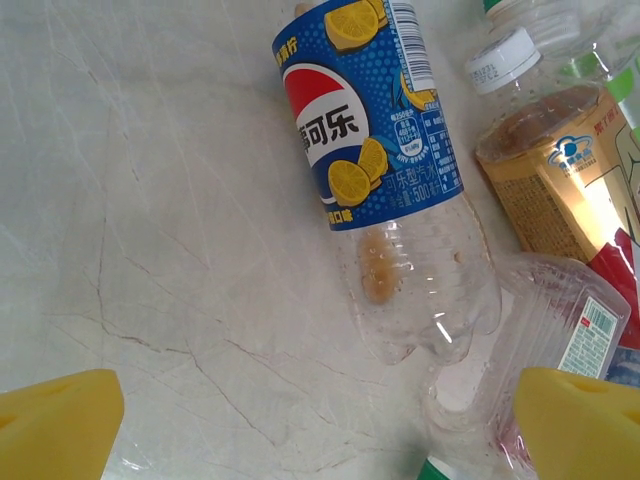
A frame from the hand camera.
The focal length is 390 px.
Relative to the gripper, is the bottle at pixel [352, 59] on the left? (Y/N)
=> N
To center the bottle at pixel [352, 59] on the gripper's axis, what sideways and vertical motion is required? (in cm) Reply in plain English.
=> Aligning the claw with the bottle at pixel [352, 59] in the end effector's frame takes 1.2 cm to the right and 7.0 cm up.
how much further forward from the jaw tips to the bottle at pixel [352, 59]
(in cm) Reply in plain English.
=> The approach-axis offset between the TCP and the bottle at pixel [352, 59] is 7.7 cm.
